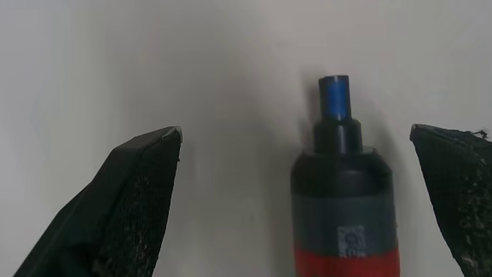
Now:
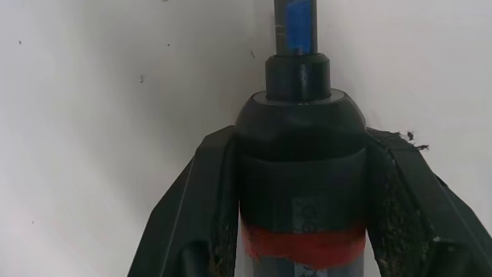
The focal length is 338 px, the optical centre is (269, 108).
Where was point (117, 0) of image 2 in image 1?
[182, 55]
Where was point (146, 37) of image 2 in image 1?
[200, 85]
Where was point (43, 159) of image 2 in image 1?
hidden
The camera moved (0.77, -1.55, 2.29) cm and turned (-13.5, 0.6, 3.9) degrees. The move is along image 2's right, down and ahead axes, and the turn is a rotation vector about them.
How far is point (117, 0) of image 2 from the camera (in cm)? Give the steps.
Match in image 1: (182, 55)
Lens distortion: small
With the camera's turn undone = (182, 55) rotated by (13.5, -0.6, -3.9) degrees = (166, -25)
Parallax in x = 166 - 117 = 49 px
Pixels from centre = 166 - 269 = -103 px
Depth = (focal length · move right - pixels from centre · move ahead) / parallax = (338 · 0.77 - (-103) · 2.29) / 49 = (260.26 - (-235.87)) / 49 = 496.13 / 49 = 10.1 cm
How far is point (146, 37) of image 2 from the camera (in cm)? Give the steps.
Match in image 1: (200, 85)
Lens distortion: small
With the camera's turn undone = (200, 85) rotated by (13.5, -0.6, -3.9) degrees = (189, 7)
Parallax in x = 189 - 146 = 43 px
Pixels from centre = 189 - 269 = -80 px
Depth = (focal length · move right - pixels from centre · move ahead) / parallax = (338 · 0.77 - (-80) · 2.29) / 43 = (260.26 - (-183.2)) / 43 = 443.46 / 43 = 10.3 cm
